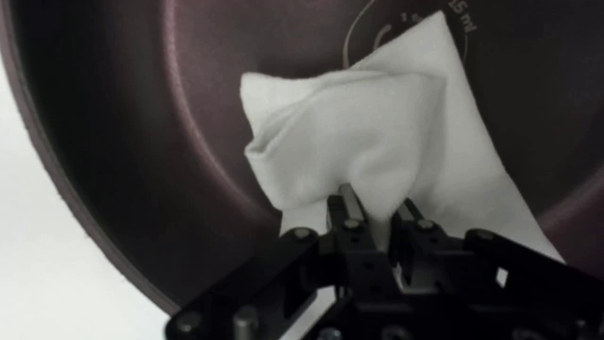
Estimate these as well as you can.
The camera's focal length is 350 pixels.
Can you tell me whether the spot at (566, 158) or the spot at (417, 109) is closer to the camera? the spot at (417, 109)
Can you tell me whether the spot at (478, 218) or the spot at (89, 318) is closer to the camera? the spot at (478, 218)
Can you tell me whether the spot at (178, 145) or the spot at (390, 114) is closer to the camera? the spot at (390, 114)
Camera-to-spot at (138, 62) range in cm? 16.5 centimeters
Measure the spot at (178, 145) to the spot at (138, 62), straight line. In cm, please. 4.4 centimeters
